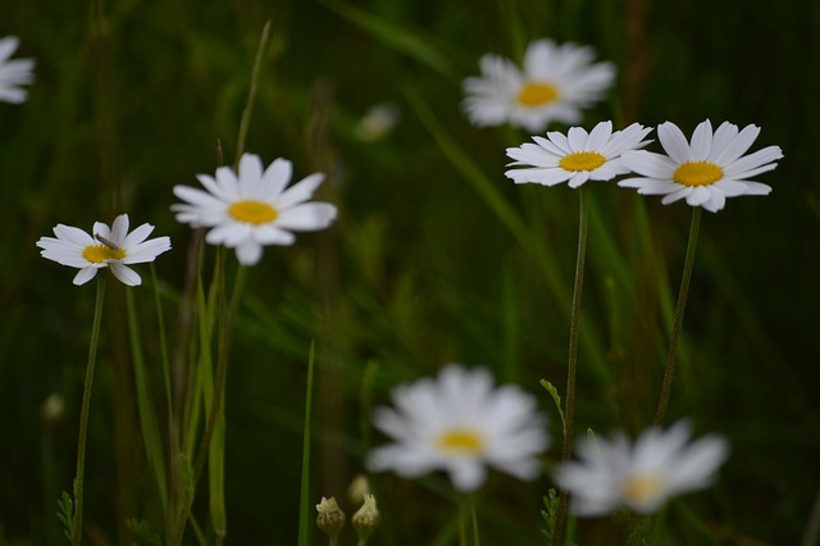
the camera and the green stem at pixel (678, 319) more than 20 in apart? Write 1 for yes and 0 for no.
0
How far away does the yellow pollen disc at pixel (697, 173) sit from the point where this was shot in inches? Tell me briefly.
Approximately 15.1 in.
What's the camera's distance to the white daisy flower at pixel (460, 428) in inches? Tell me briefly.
I'd say 14.1 in.
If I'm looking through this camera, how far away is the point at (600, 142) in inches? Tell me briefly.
15.5 in, roughly.
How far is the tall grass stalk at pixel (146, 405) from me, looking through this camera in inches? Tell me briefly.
Approximately 17.4 in.
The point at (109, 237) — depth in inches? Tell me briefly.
Depth: 15.5 in.
